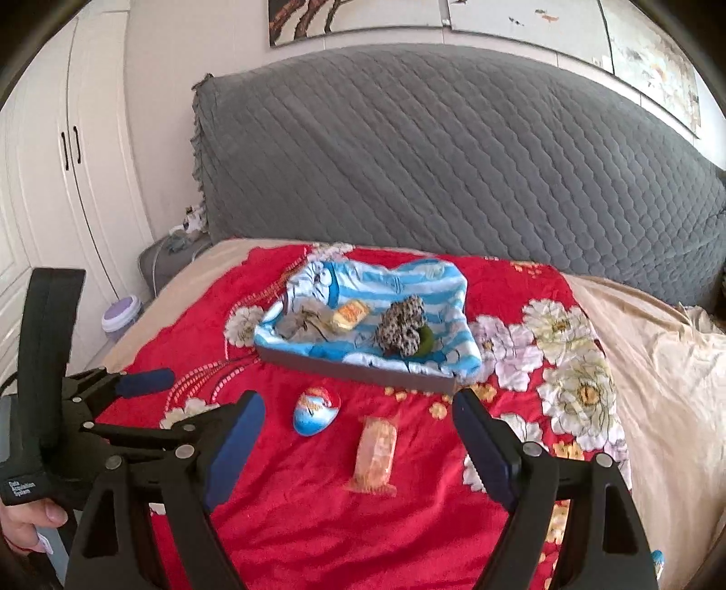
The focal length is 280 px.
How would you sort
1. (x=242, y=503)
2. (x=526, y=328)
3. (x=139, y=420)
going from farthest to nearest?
(x=526, y=328) > (x=139, y=420) > (x=242, y=503)

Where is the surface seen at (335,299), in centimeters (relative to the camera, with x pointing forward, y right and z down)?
(53.0, -4.9, -3.3)

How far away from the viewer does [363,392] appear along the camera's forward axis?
0.365 metres

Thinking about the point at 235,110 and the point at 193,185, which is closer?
the point at 235,110

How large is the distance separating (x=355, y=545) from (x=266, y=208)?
83.0 centimetres

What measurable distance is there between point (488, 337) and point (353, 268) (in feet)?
0.929

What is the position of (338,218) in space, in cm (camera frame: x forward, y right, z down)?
(73.2, -6.0, -27.1)

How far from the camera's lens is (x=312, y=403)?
0.317 metres

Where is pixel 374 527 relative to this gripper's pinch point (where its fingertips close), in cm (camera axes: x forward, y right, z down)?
(9.1, 1.2, 17.3)

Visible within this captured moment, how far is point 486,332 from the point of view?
0.421 metres

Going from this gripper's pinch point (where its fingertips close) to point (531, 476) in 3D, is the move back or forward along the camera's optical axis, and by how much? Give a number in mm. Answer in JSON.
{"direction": "back", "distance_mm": 70}

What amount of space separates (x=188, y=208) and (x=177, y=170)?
0.747 feet

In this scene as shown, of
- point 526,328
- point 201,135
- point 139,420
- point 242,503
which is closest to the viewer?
point 242,503

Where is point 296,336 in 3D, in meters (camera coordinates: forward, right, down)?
(0.409, -0.095, 0.030)

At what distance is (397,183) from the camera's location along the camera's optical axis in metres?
0.642

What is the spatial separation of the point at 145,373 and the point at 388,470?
0.247m

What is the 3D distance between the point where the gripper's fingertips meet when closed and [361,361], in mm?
234

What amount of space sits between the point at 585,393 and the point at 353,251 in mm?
578

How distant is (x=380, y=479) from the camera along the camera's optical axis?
0.250 metres

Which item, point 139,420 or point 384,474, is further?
point 139,420

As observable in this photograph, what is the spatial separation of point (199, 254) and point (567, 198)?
1.139 metres

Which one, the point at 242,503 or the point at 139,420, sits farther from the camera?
the point at 139,420

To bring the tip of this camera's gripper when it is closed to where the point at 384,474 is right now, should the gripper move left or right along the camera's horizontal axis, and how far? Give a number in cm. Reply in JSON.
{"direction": "right", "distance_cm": 2.3}

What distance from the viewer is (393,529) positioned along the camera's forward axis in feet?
0.704

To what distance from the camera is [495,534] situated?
0.611 feet

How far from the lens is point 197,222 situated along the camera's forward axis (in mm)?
1024

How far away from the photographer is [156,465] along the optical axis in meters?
0.062
